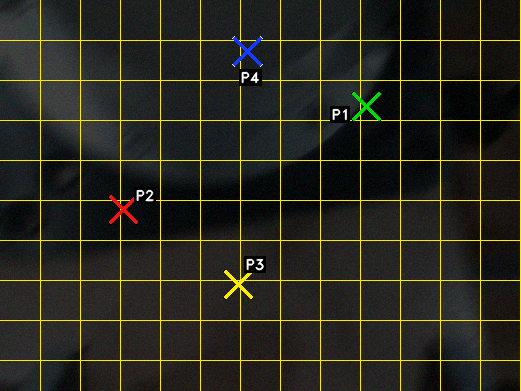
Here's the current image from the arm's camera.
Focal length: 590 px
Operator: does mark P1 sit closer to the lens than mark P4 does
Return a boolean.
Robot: False
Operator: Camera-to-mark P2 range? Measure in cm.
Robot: 17.9 cm
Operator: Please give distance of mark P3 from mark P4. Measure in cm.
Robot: 10.8 cm
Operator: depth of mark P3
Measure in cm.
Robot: 18.6 cm
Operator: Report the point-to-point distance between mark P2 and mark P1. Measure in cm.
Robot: 8.0 cm
